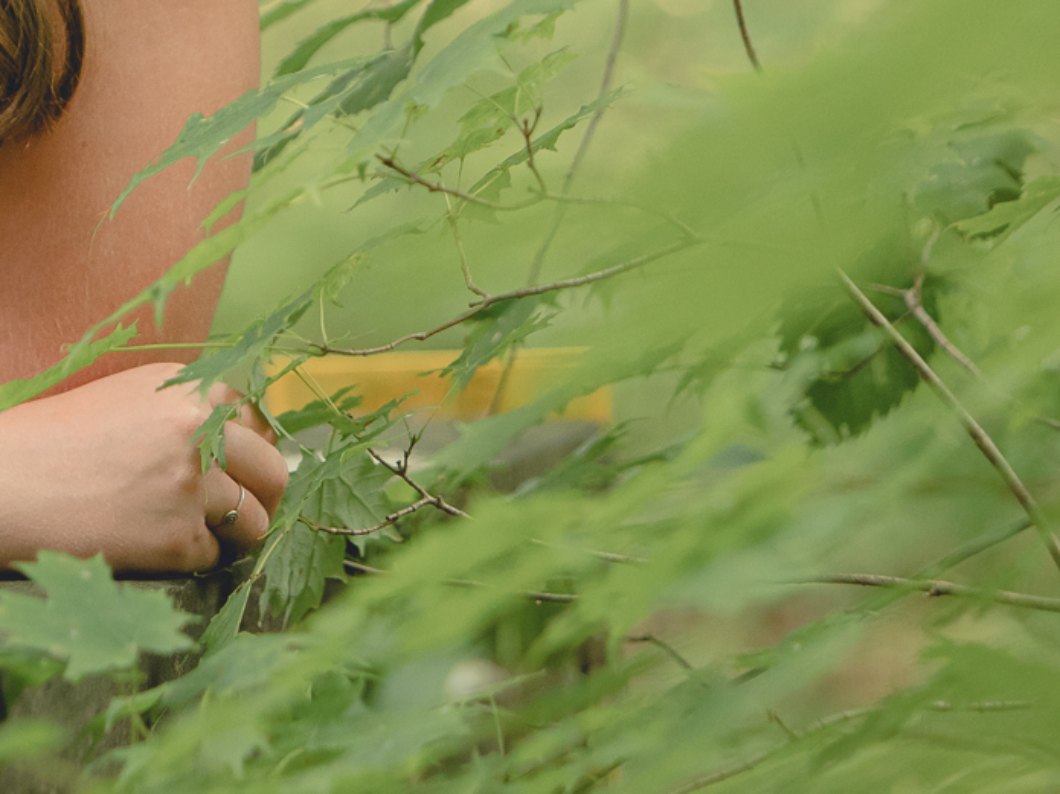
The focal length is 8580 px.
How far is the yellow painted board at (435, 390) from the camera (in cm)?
292.3
